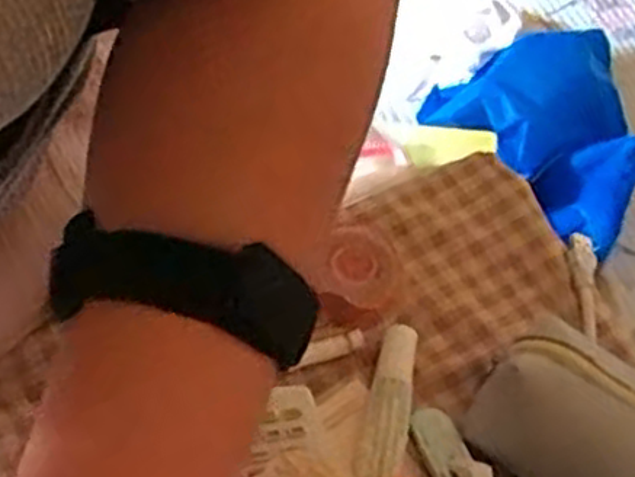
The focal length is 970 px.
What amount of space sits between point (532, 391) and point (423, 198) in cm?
15.5

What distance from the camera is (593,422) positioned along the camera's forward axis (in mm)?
440

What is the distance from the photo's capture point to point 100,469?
0.816 ft

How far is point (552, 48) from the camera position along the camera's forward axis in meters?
0.988

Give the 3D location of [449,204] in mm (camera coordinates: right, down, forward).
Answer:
(77, -19, 562)

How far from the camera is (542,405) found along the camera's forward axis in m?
0.445

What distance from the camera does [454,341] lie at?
51.4 cm

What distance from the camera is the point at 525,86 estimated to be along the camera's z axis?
0.948 meters

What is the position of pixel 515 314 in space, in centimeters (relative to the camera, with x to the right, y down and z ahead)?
(10.9, 4.2, 52.9)

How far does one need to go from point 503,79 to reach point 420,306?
0.486 m

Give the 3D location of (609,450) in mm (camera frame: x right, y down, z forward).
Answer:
(135, 98, 438)

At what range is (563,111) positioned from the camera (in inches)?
36.96

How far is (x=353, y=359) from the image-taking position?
1.629 ft

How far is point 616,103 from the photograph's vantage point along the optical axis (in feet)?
3.201
